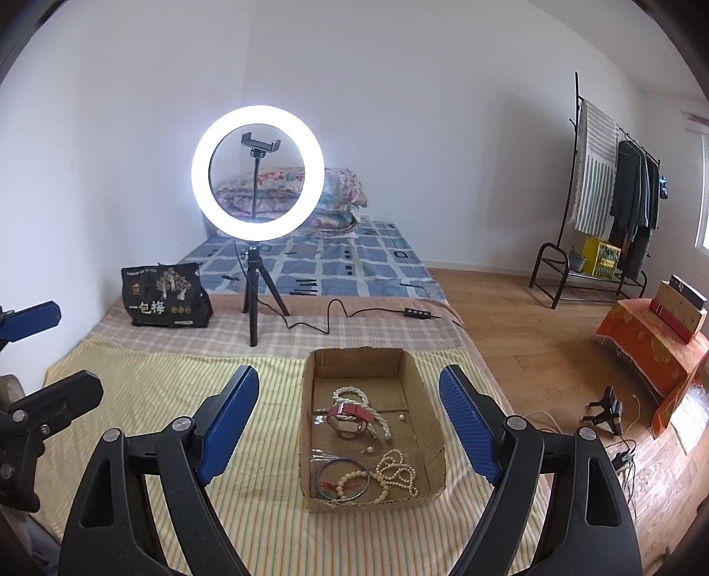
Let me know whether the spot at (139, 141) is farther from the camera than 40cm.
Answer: Yep
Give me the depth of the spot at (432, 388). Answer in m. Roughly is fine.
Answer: I'd estimate 0.45m.
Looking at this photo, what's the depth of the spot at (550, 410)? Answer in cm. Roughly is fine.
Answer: Approximately 74cm.
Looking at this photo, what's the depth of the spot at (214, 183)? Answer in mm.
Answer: It's 1214mm away.
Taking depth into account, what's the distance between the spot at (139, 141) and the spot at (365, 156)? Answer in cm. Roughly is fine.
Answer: Roughly 128cm.
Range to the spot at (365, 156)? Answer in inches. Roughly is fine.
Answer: The spot at (365, 156) sits about 60in away.
